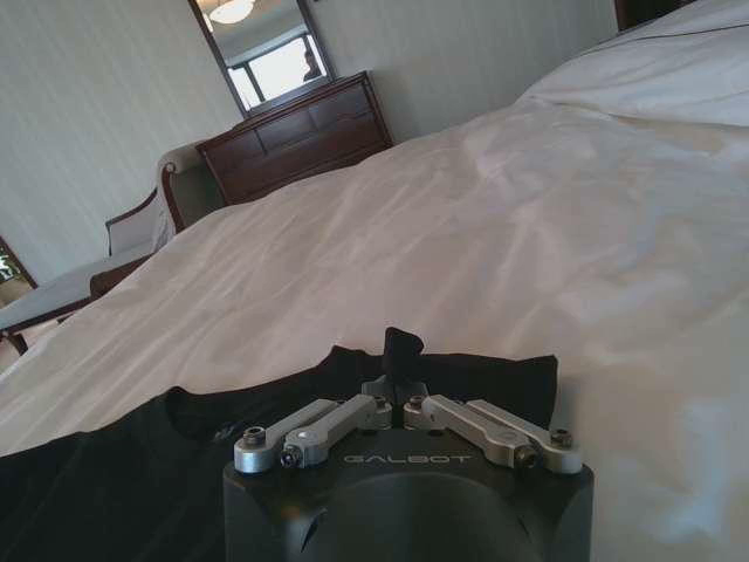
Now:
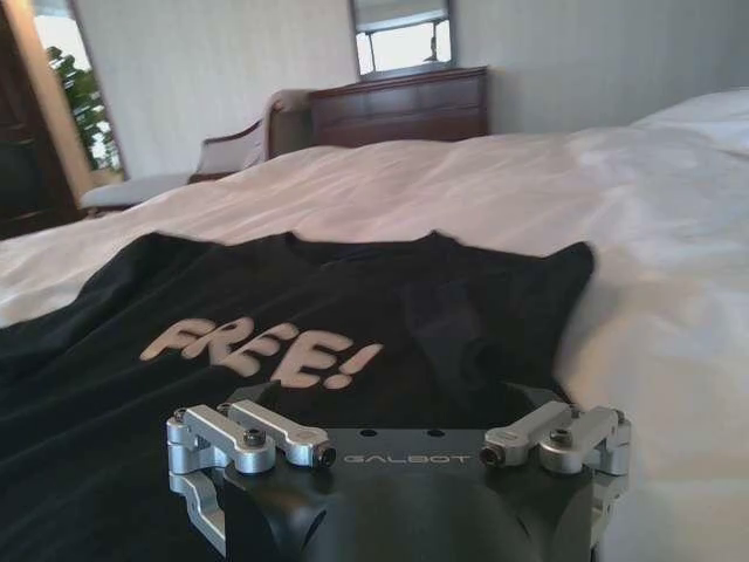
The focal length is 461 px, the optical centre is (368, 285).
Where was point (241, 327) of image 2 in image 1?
out of view
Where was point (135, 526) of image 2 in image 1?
out of view
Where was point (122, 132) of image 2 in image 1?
[14, 239]
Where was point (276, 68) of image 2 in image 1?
[157, 128]
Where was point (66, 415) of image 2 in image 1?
out of view
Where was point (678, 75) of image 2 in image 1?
[543, 30]
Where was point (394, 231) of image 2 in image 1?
[295, 346]
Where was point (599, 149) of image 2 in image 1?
[494, 150]
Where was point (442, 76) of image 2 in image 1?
[326, 92]
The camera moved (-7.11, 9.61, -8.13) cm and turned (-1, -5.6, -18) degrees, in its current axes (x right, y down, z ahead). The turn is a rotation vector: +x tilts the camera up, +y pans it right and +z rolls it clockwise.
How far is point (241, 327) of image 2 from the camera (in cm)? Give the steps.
Same point in image 1: out of view, so can't triangulate
Depth ~ 34.0 cm
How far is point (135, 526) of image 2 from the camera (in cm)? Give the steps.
Same point in image 1: out of view, so can't triangulate
Depth ~ 18.6 cm
